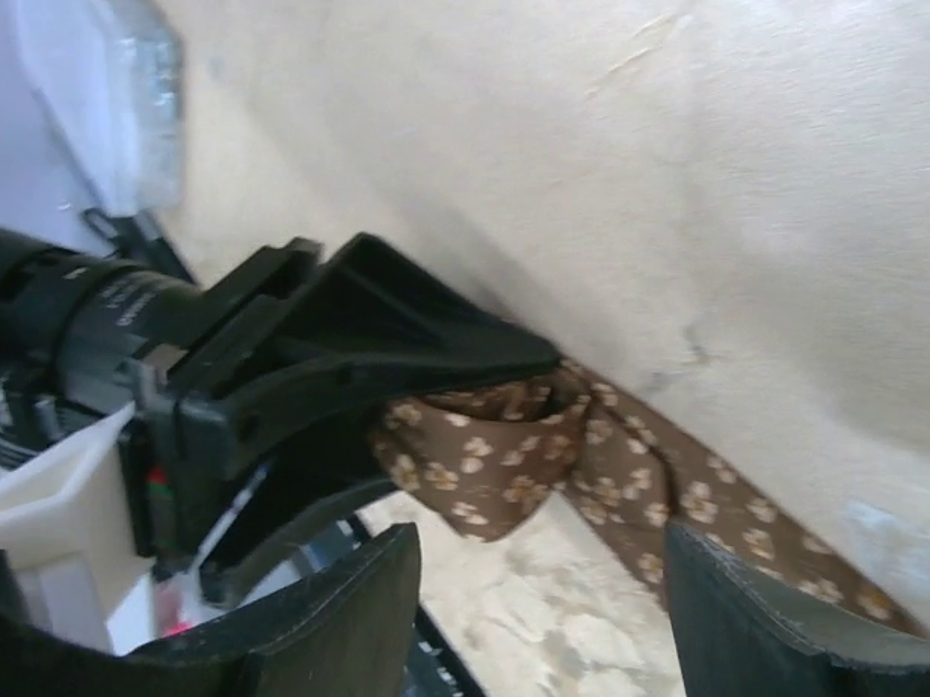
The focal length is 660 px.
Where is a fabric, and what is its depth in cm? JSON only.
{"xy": [485, 448], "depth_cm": 19.9}
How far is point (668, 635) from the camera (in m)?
0.242
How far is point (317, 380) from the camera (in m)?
0.177
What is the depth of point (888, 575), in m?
0.174
